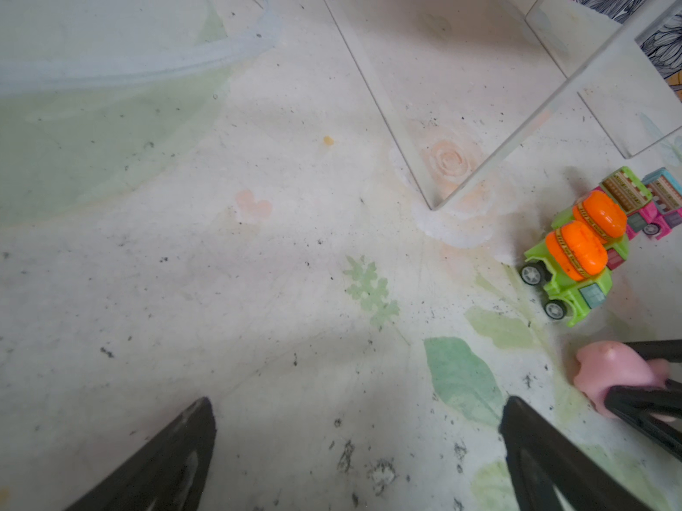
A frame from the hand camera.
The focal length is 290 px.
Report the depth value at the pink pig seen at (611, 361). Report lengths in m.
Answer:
Approximately 0.15 m
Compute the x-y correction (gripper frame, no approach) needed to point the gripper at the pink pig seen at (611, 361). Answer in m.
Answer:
Right: 0.13 m, down: 0.03 m
